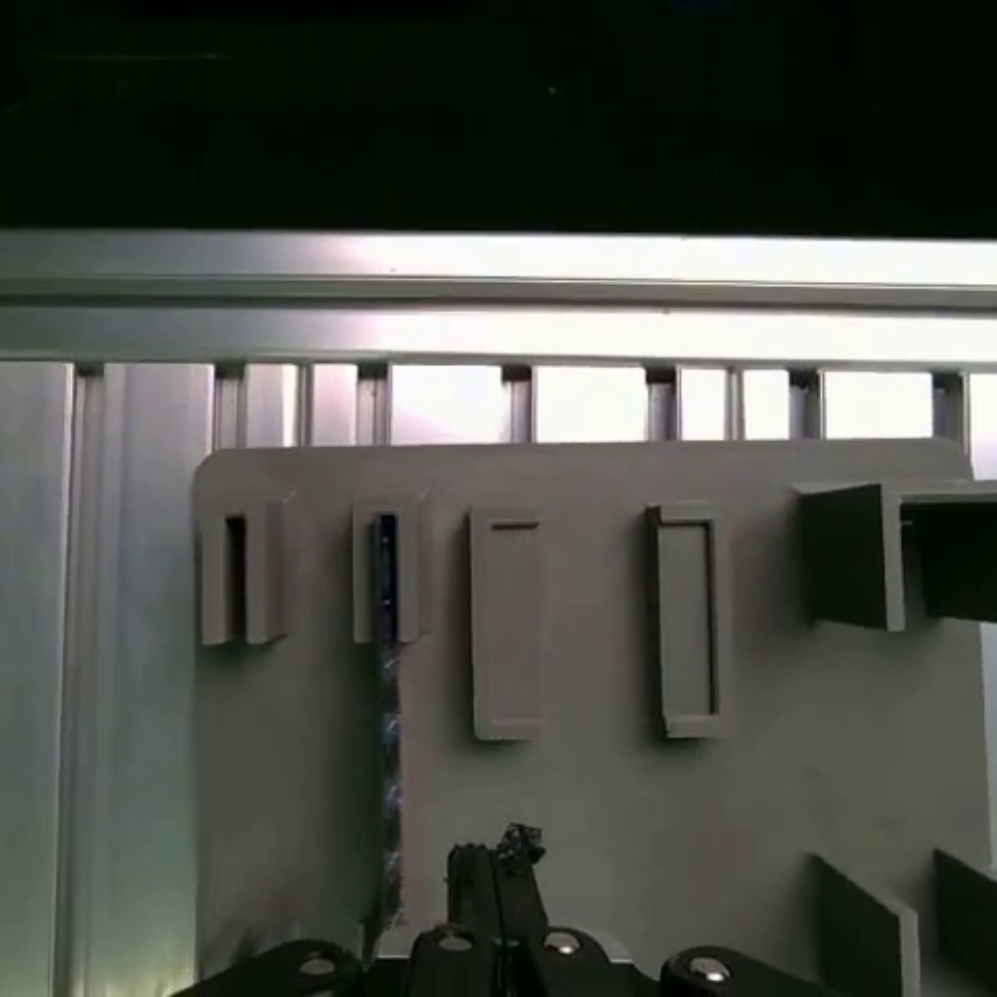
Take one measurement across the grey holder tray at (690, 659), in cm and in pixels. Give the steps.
Actual span ≈ 20.7 cm
Edge pixels: (200, 726), (981, 718)
Span in pixels = sqrt((981 - 200)^2 + (726 - 718)^2) = 781 px
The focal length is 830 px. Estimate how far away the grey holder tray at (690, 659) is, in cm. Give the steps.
Depth = focal length * actual span / span in pixels = 830 * 20.7 / 781 = 22.0 cm
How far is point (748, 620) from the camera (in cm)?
21.7
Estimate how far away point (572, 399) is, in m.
0.224
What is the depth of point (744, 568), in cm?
21.7
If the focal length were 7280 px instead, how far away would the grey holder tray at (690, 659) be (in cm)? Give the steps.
Depth = focal length * actual span / span in pixels = 7280 * 20.7 / 781 = 193.0 cm
